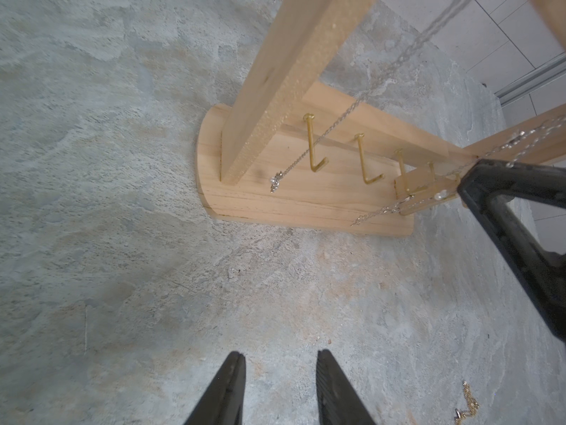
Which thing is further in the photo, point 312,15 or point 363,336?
point 363,336

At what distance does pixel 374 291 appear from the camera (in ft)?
0.773

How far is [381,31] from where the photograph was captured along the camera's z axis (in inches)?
14.48

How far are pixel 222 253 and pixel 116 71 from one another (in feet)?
0.451

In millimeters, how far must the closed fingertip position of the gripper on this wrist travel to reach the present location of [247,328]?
79

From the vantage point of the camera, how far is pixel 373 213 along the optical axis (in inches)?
9.94

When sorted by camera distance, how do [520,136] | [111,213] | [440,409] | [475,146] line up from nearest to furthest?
1. [111,213]
2. [520,136]
3. [475,146]
4. [440,409]

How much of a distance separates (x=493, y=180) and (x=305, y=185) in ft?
0.420

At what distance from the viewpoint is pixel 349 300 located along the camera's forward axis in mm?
217

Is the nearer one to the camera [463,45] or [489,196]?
[489,196]

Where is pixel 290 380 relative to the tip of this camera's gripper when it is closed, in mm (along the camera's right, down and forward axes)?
(6, 62, 77)

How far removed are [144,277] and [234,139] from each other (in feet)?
0.319

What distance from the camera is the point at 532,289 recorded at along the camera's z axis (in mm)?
106

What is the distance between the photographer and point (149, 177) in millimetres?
158

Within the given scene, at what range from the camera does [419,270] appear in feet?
0.921

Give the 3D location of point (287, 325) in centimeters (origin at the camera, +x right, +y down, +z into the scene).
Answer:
(0.3, 8.2, 18.0)

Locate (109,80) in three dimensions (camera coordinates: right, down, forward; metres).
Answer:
(-0.116, -0.082, 0.161)

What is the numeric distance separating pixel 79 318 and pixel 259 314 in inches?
4.11

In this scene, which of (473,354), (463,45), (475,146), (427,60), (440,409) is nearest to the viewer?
(475,146)

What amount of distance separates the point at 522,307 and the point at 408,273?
30.5 centimetres

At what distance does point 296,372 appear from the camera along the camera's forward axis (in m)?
0.174

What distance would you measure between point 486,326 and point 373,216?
0.816 feet

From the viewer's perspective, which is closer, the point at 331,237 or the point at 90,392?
the point at 90,392

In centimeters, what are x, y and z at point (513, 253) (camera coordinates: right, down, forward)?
(10.8, 1.8, 11.1)

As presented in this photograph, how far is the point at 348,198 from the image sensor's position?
0.238 metres

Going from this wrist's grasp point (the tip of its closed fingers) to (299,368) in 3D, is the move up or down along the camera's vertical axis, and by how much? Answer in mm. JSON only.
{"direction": "down", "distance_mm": 57}

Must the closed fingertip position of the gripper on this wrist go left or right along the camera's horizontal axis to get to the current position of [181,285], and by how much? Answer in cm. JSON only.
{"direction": "left", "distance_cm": 6.5}
